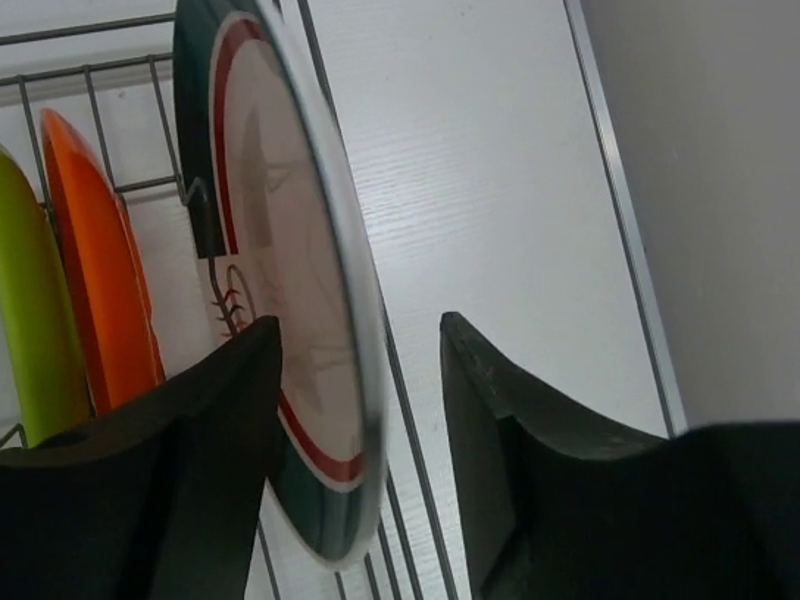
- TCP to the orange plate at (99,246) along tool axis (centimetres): 2.7
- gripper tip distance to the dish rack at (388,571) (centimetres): 21.3
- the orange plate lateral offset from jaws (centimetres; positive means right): -7.5
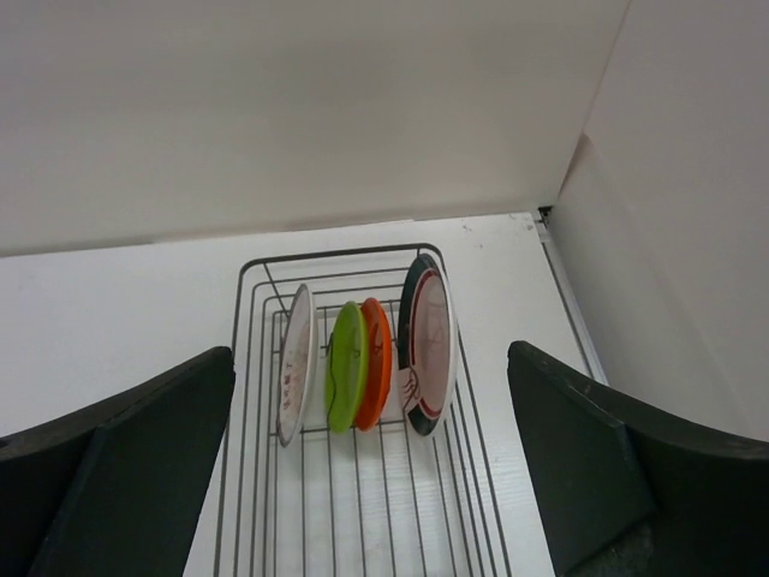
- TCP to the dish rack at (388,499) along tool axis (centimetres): 8.0
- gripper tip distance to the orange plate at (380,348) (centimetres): 33.9
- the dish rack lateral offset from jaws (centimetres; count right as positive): 0.8
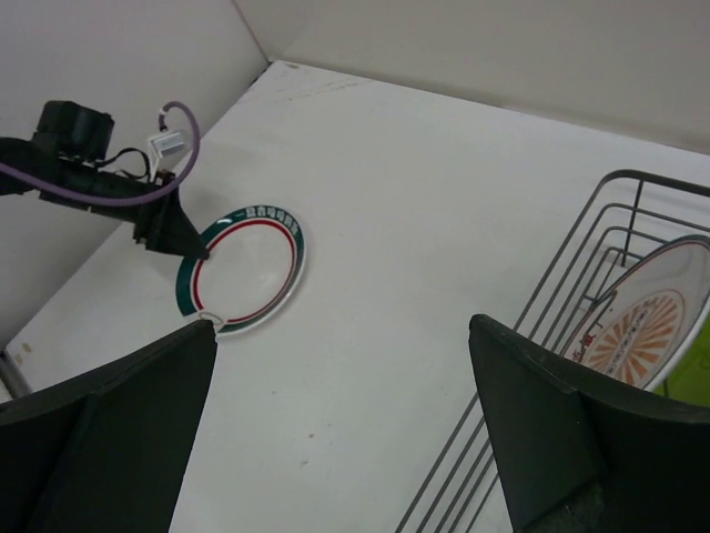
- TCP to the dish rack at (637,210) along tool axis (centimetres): 20.7
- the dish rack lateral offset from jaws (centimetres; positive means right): 25.7
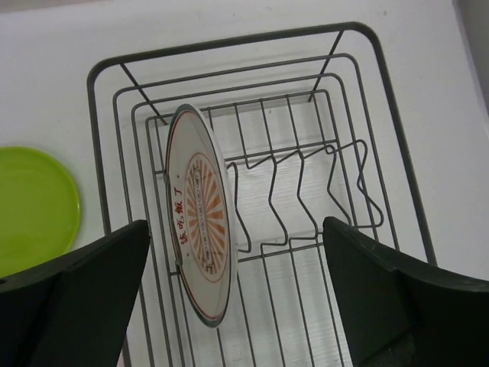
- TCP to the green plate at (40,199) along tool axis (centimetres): 12.3
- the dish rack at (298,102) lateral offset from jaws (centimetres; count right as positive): 7.0
